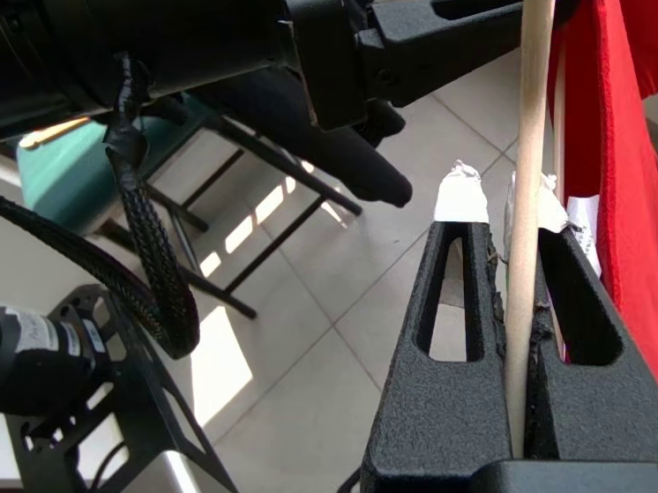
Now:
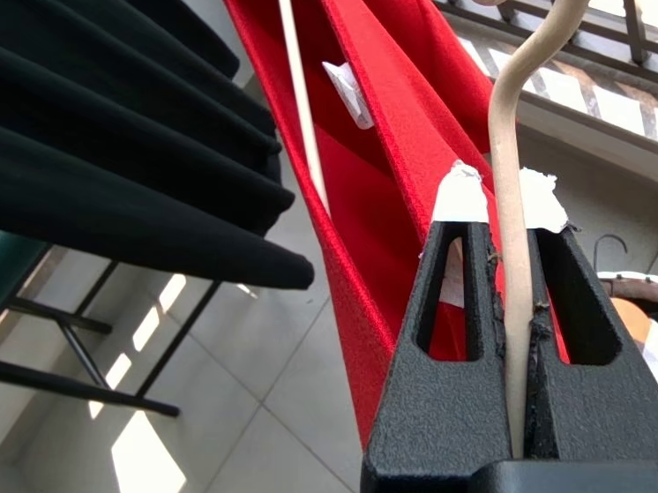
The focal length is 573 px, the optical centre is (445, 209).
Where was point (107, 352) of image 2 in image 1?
[201, 247]
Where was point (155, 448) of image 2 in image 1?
[230, 342]
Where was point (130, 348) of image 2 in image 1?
[221, 249]
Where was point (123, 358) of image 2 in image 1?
[213, 256]
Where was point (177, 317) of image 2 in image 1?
[270, 230]
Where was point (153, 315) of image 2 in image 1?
[247, 223]
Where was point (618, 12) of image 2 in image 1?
out of view
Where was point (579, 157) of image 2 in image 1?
out of view
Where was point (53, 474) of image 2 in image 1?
hidden
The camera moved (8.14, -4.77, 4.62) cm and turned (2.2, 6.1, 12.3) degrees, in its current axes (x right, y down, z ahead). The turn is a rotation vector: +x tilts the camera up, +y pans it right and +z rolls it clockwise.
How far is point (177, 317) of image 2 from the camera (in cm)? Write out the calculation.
In image 1: (270, 230)
Lens distortion: small
With the camera's turn undone = (270, 230) rotated by (-2.2, -6.1, -12.3) degrees = (212, 298)
Shift in x = 212 - 177 = 35 px
Pixels from centre = 212 - 445 = -233 px
Depth = (focal length * move right - pixels from centre * move ahead) / shift = (573 * 8.14 - (-233) * 4.62) / 35 = (4664.22 - (-1076.46)) / 35 = 5740.68 / 35 = 164.0 cm
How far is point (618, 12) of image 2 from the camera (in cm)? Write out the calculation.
In image 1: out of view, so can't triangulate
Depth by eye ≈ 95.8 cm
